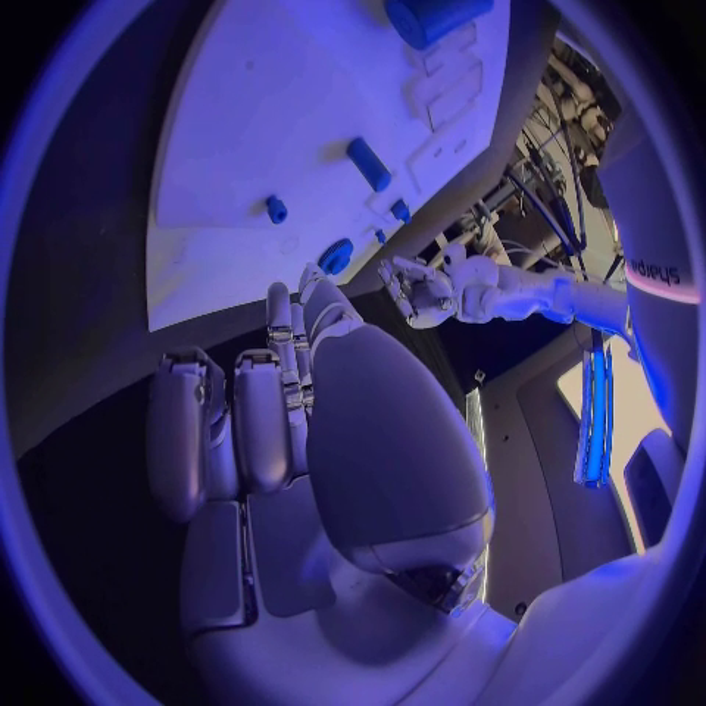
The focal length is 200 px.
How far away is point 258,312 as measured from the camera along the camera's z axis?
29.3 cm

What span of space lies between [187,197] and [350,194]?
0.160 metres

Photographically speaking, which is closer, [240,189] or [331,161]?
[240,189]

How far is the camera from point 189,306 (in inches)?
6.50

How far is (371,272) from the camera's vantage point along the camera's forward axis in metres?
0.530

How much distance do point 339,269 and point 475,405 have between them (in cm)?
301.3

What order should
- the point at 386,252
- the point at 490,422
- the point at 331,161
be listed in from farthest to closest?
1. the point at 490,422
2. the point at 386,252
3. the point at 331,161

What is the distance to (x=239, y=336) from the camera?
314mm

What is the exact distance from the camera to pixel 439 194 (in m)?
0.324

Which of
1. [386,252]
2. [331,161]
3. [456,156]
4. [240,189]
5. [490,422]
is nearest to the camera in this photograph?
[240,189]

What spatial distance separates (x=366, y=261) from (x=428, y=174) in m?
0.202

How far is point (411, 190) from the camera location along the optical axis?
0.249m

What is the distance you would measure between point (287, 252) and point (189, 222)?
121 mm

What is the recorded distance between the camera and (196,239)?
11.5cm

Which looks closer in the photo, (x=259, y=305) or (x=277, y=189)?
(x=277, y=189)

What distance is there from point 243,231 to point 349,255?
0.172 metres

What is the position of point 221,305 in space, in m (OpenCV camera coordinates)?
(-0.152, -0.046, 0.207)

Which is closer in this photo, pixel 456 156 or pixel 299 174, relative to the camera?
pixel 299 174

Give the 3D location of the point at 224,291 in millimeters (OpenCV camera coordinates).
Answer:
(-138, -55, 192)

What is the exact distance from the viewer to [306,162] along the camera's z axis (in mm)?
126

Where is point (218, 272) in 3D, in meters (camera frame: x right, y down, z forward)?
(-0.126, -0.062, 0.162)

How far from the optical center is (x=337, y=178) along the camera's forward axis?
16.0 cm

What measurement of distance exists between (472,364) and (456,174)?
2.894m
